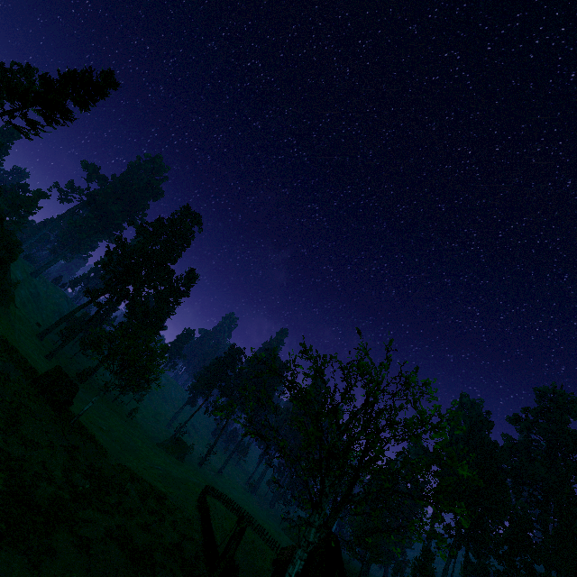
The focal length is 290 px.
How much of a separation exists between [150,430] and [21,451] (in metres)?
63.3

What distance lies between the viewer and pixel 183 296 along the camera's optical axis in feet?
233

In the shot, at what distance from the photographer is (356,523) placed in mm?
65625

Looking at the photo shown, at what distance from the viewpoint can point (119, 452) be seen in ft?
118

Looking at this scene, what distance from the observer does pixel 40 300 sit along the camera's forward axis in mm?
78500

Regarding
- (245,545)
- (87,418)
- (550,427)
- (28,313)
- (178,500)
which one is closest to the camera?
(178,500)

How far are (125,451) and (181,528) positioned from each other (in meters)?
18.3

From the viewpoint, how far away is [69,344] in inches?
2992

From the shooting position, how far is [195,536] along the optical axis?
85.9 feet

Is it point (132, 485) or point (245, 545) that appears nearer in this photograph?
point (132, 485)

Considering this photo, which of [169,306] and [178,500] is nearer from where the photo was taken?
[178,500]

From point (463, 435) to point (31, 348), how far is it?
3742 inches

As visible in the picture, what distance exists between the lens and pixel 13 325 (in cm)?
3169

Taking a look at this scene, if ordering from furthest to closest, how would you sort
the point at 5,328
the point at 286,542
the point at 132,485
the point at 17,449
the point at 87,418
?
the point at 286,542 > the point at 87,418 > the point at 5,328 > the point at 132,485 > the point at 17,449

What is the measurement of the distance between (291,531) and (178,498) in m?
50.2

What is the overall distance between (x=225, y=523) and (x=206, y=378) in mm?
41191

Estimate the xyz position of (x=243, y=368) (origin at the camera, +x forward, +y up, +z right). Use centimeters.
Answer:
(1745, -483, -270)

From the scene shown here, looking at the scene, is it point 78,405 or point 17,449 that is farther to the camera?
point 78,405

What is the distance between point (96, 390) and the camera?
61438 mm

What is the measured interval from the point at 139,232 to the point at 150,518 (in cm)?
5728

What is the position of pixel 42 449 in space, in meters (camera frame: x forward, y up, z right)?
(18.80, -10.49, -16.01)

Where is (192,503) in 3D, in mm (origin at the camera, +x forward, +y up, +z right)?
(34344, -25597, -11430)

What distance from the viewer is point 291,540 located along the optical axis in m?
65.5
